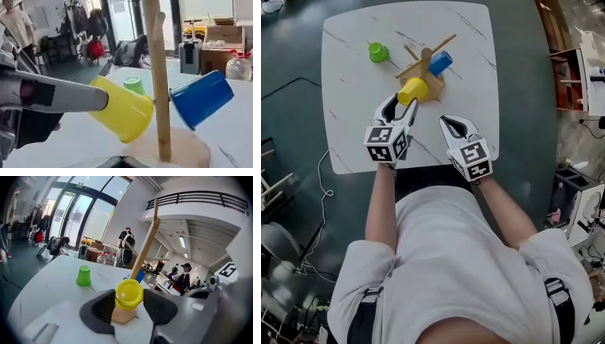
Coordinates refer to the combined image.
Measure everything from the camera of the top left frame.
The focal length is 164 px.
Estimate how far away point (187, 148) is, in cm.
27.6
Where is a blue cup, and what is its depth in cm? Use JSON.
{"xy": [202, 99], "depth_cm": 20.7}
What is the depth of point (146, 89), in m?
0.54
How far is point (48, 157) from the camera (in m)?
0.33
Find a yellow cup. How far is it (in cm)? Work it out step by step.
Location: (123, 108)
Edge pixels: (108, 128), (126, 88)
Apparent size = √((126 - 108)² + (128 - 88)²) = 44 px
True size ≈ 5.2 cm
Depth = focal length × true size / apparent size = 164 × 5.2 / 44 = 19.4 cm
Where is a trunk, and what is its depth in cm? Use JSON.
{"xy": [153, 43], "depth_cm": 19.9}
